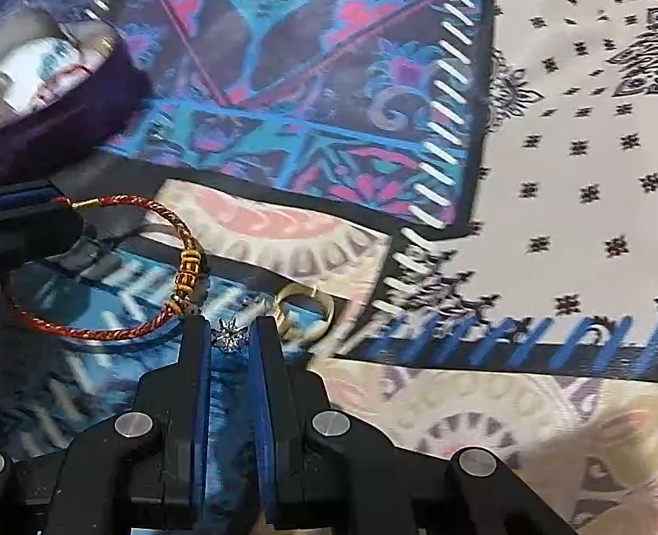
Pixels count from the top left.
[INFO] pixel (448,176) z-depth: 16.9 cm
[INFO] far object pixel (570,280) vs pixel (312,121): pixel (312,121)
[INFO] pixel (295,287) depth estimate: 15.3 cm
[INFO] pixel (588,340) distance from viewpoint: 9.7 cm
[INFO] pixel (54,135) distance from viewpoint: 16.8 cm
